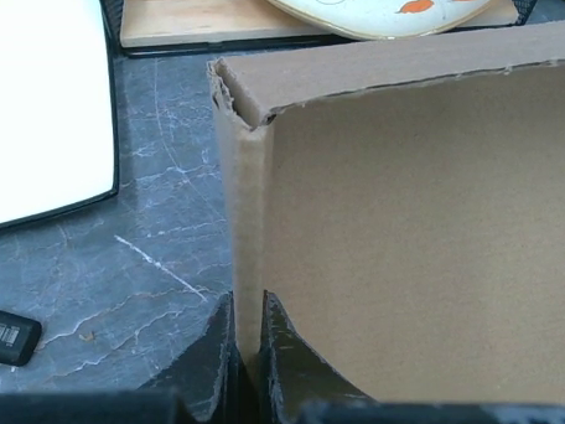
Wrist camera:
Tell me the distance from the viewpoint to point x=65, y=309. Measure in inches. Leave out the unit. 9.8
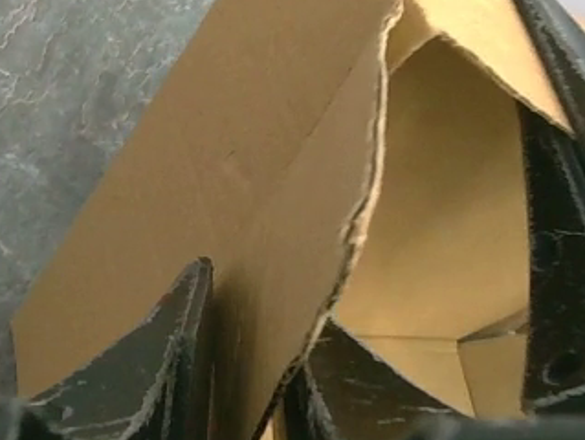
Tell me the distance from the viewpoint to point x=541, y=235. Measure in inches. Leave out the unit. 6.8
